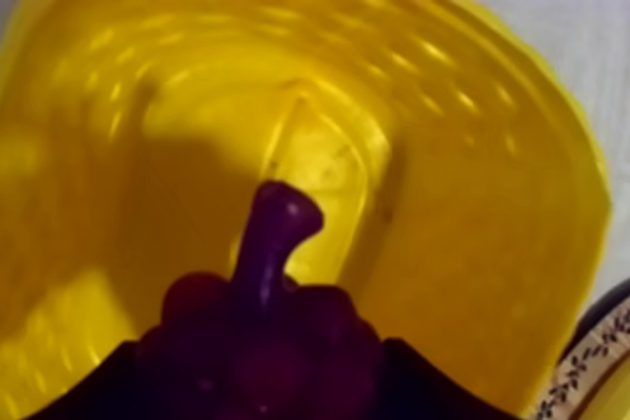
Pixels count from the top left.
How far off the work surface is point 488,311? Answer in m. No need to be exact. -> 0.08 meters
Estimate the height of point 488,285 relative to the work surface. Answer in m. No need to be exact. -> 0.07 meters
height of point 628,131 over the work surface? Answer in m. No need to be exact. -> 0.00 meters
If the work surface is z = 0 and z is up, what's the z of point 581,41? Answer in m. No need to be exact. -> 0.00 meters
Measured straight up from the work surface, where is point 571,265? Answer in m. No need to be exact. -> 0.11 meters
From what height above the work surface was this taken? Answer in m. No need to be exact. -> 0.23 meters
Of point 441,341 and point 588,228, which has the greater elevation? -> point 588,228
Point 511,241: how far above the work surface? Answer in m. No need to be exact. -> 0.08 meters
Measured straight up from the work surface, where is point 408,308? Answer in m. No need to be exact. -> 0.04 meters
